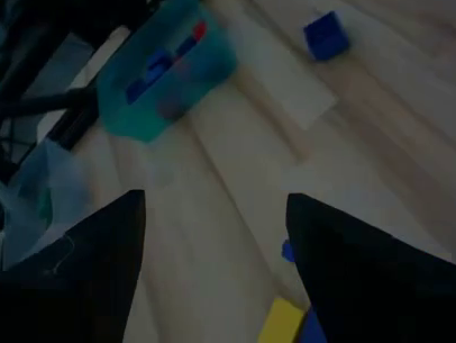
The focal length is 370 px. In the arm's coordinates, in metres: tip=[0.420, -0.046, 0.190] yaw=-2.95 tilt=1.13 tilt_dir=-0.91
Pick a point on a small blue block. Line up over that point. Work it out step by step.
Small blue block: at (328, 39)
Spot straight below the gripper: (418, 296)
Offset right in the picture ≈ 0.001 m
Offset up in the picture ≈ 0.215 m
Picture right, in the arm's axes = (cos(yaw), sin(yaw)) = (cos(-2.95), sin(-2.95)) = (-0.982, -0.190)
Picture up, in the arm's axes = (-sin(yaw), cos(yaw)) = (0.190, -0.982)
Move = offset right × picture right + offset up × picture up = 0.001 × (-0.982, -0.190) + 0.215 × (0.190, -0.982) = (0.040, -0.211) m
Target = tip + move = (0.420, -0.046) + (0.040, -0.211) = (0.460, -0.257) m
Distance to move = √(0.040² + (-0.211)²) = 0.215 m
Lined up to begin with (within 0.02 m)? 0.215 ≥ 0.02, so no
